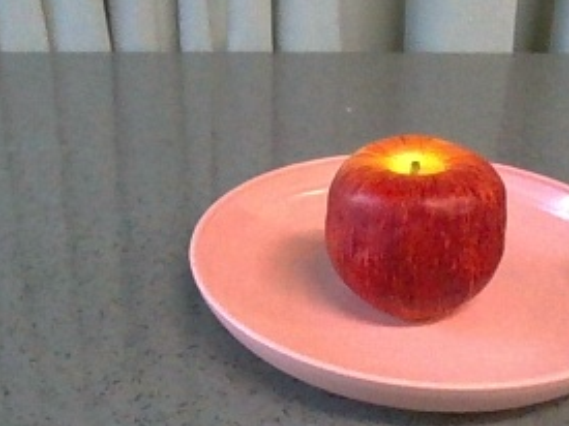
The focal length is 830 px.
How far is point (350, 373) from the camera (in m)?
0.270
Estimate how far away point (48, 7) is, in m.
0.692
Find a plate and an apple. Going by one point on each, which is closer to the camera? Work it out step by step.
Plate: pixel (561, 327), depth ≈ 33.1 cm
Apple: pixel (416, 228), depth ≈ 29.8 cm
Compare the depths: 29.8 < 33.1
Answer: apple
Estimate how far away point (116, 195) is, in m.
0.454
